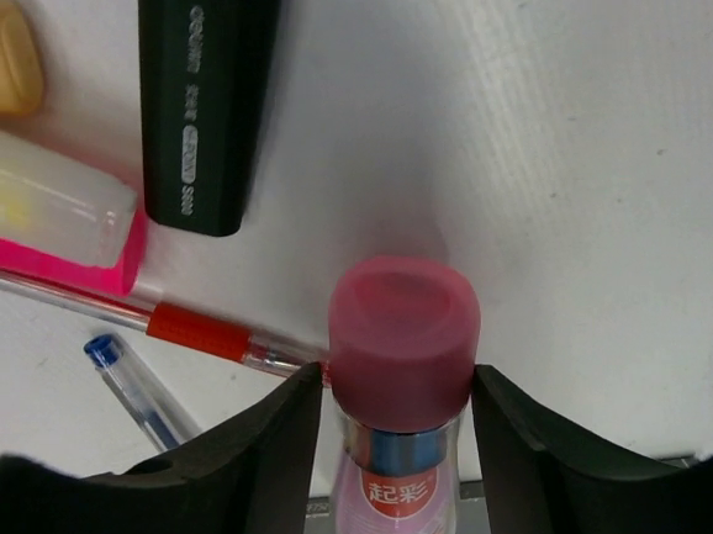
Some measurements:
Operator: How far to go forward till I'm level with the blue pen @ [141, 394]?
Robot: 0.3 inches
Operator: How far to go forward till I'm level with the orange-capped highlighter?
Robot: 0.8 inches
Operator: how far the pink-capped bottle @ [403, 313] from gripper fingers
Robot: 1.5 inches
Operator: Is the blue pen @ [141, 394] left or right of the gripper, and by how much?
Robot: 3.6 inches left
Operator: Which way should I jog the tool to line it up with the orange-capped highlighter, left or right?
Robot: left
